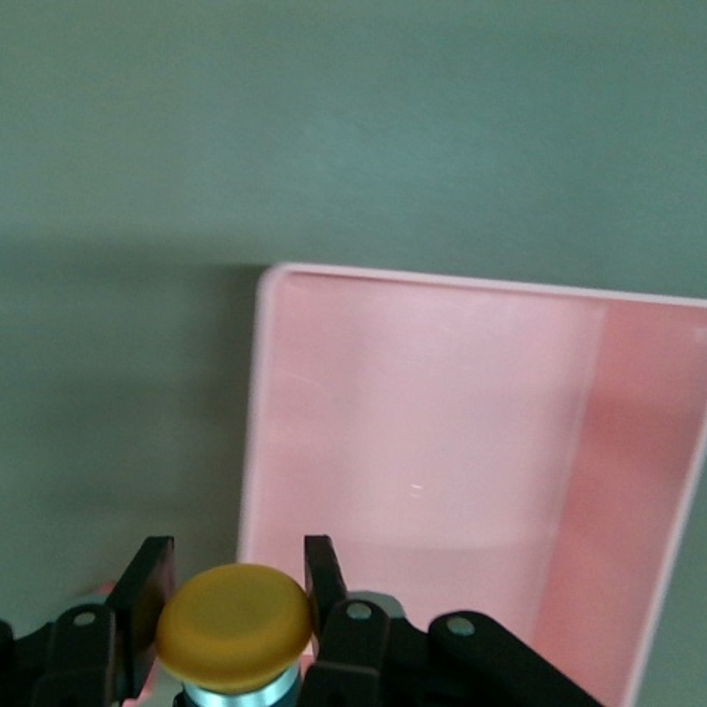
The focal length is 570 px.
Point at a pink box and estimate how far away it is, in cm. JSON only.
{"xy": [492, 442], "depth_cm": 40.0}
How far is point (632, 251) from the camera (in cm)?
37.0
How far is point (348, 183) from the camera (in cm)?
36.0
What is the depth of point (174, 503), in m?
0.414
